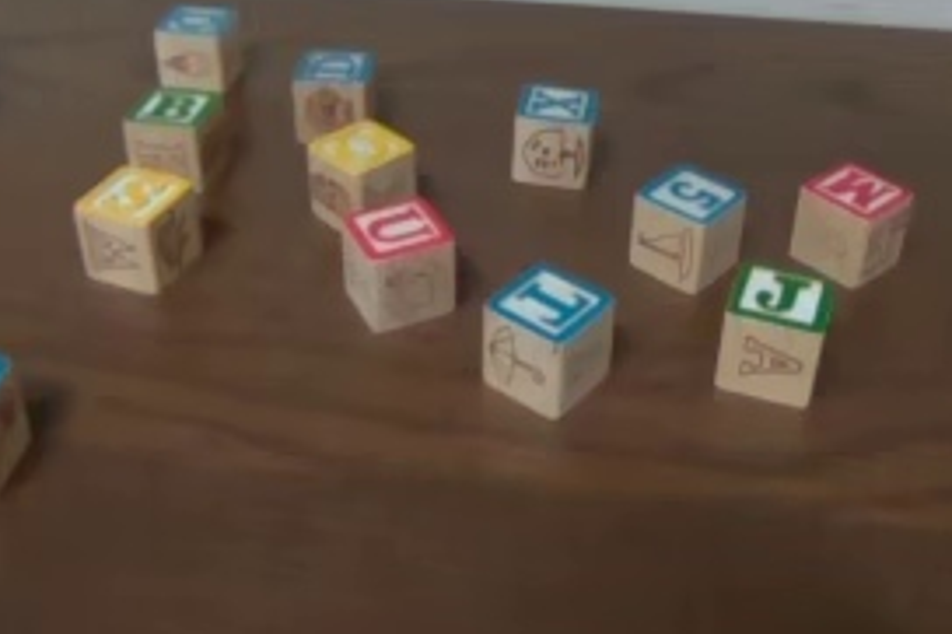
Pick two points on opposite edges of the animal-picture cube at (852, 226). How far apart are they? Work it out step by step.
Real span ≈ 4.1 cm
Opposite edges: (800, 200), (900, 250)
Span in pixels = √((900 - 800)² + (250 - 200)²) = 112 px
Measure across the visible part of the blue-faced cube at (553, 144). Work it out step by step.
Real span ≈ 3.9 cm
Opposite edges: (548, 182), (562, 85)
Span in pixels = √((562 - 548)² + (182 - 85)²) = 98 px
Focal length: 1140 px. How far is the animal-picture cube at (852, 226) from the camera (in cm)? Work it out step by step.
Distance = focal length × real span / span in pixels = 1140 × 4.1 / 112 = 41.7 cm
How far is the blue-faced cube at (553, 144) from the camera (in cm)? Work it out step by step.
Distance = focal length × real span / span in pixels = 1140 × 3.9 / 98 = 45.4 cm
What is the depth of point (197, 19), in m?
0.514
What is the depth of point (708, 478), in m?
0.328
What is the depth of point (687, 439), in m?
0.342
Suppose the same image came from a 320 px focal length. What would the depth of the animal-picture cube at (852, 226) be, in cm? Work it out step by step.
Distance = focal length × real span / span in pixels = 320 × 4.1 / 112 = 11.7 cm
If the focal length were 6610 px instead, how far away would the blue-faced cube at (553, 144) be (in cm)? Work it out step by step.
Distance = focal length × real span / span in pixels = 6610 × 3.9 / 98 = 263.1 cm
